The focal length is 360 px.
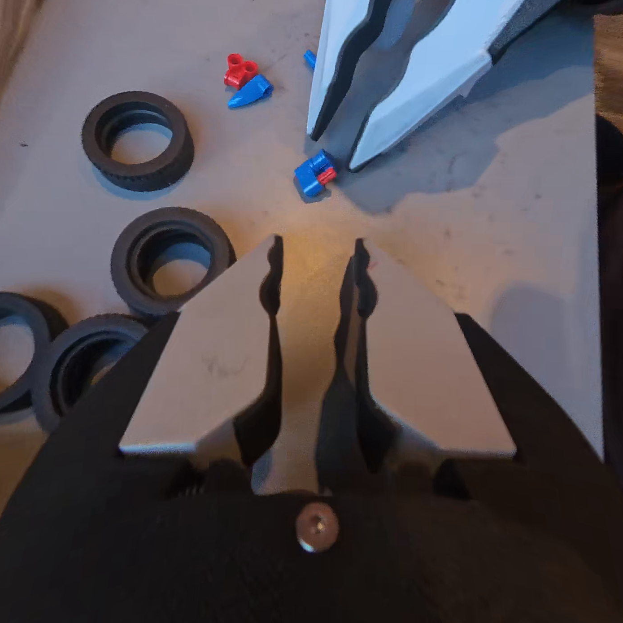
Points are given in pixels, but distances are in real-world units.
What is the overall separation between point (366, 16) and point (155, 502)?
0.524ft

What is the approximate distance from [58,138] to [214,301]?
0.130 m

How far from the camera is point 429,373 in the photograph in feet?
0.257

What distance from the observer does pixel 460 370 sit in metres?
0.079

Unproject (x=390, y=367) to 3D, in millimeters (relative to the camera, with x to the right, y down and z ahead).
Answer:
(17, 11, 80)

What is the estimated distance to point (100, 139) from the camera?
14.9cm

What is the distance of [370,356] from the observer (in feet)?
0.271

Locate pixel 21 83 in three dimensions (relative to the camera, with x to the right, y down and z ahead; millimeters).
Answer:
(-134, -107, 161)

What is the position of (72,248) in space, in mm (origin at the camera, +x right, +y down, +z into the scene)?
(-99, -28, 151)

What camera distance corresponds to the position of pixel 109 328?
0.125m

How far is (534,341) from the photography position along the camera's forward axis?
0.518 feet

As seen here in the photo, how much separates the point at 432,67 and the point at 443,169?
0.058 m

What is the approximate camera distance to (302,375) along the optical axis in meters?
0.149

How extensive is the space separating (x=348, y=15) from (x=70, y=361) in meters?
0.160

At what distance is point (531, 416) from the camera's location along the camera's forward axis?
0.070 metres

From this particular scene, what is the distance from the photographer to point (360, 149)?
14.4 centimetres
